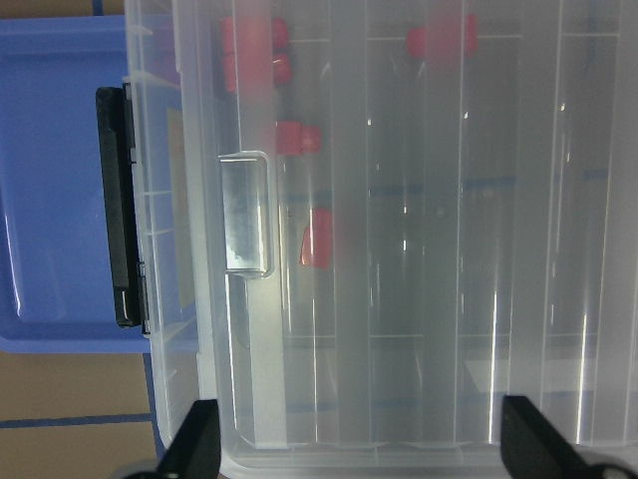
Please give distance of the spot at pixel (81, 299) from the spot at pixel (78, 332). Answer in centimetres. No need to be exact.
around 4 centimetres
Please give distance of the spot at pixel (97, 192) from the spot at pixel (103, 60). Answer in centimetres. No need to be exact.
around 13 centimetres
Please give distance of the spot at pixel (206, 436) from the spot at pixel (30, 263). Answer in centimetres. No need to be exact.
around 46 centimetres
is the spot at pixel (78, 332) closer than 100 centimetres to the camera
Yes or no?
yes
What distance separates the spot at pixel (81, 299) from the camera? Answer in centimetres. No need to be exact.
around 50 centimetres
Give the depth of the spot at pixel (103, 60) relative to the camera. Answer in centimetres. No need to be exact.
around 46 centimetres
